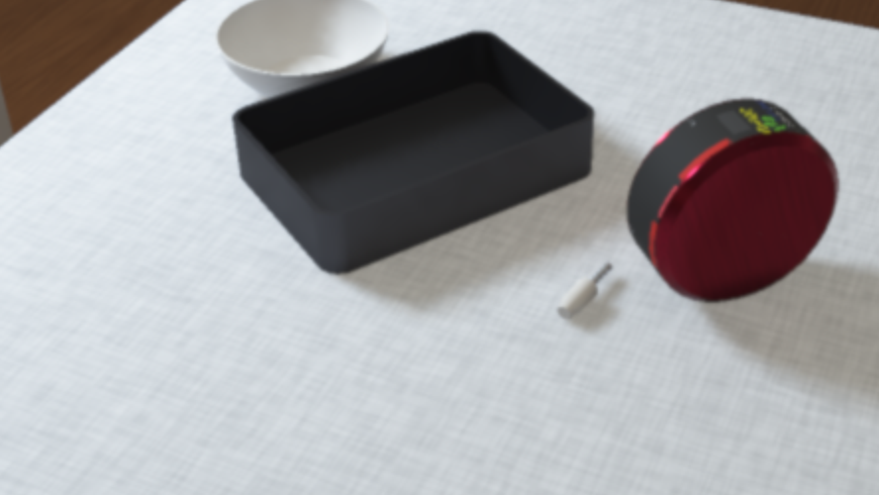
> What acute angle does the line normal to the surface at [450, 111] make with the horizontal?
Approx. 90°.
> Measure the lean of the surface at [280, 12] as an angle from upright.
Approx. 26°.
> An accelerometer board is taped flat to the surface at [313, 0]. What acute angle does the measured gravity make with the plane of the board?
Approx. 20°.
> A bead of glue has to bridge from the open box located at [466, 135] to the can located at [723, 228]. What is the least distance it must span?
Approx. 0.070 m.
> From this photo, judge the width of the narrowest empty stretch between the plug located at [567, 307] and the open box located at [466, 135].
Approx. 0.062 m.
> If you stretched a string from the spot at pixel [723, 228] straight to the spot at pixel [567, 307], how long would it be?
Approx. 0.073 m.
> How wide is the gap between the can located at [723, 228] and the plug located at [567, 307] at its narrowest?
Approx. 0.016 m.
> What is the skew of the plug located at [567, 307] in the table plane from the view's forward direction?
Approx. 37°.
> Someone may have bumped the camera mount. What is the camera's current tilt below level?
Approx. 39°.
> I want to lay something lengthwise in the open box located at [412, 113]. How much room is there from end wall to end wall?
Approx. 0.143 m.
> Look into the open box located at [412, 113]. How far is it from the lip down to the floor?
Approx. 0.030 m.
